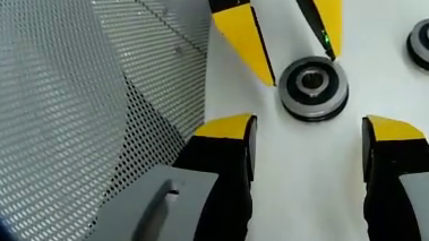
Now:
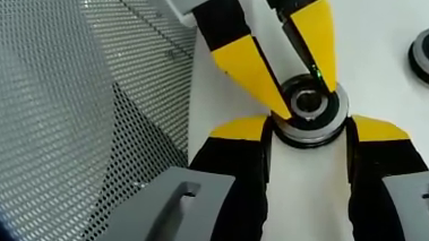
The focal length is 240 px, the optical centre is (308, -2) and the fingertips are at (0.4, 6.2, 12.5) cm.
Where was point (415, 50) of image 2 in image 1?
[413, 38]
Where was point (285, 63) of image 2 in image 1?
[292, 41]
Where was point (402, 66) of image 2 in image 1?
[400, 52]
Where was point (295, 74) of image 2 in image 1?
[303, 55]
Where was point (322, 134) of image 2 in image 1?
[323, 108]
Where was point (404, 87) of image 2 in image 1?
[402, 71]
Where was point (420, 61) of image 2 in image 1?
[417, 48]
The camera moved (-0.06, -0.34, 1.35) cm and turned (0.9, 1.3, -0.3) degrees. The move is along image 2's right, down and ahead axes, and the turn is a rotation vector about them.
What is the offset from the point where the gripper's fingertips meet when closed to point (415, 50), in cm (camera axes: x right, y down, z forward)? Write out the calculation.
Match in image 1: (413, 38)
Lens distortion: too large to triangulate
Estimated depth ≈ 14.1 cm
Right of the camera ≈ 6.9 cm
Down from the camera ≈ 3.3 cm
Offset = (right, down, depth) − fingertips = (6.9, 3.3, 14.1) − (0.4, 6.2, 12.5) = (6.5, -2.9, 1.6) cm
Between the fingers? no
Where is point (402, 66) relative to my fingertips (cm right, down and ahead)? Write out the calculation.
Match in image 1: (400, 52)
Lens distortion: large, but it has little effect on this depth
Without the rotation = (400, 52) rotated by (-0.9, -1.3, 0.3) degrees = (394, 56)
Shift in y = 56 − 66 = -10 px
Pixels from centre = 56 − (-2) = 58 px
Depth = (focal length × move down − pixels from centre × move ahead) / shift = (240 × (-0.34) − 58 × 1.35) / (-10) = (-81.6 − 78.3) / (-10) = -159.9 / (-10) = 16.0 cm
Right of the camera ≈ 6.8 cm
Down from the camera ≈ 4.9 cm
Offset = (right, down, depth) − fingertips = (6.8, 4.9, 16.0) − (0.4, 6.2, 12.5) = (6.4, -1.3, 3.5) cm
Between the fingers? no
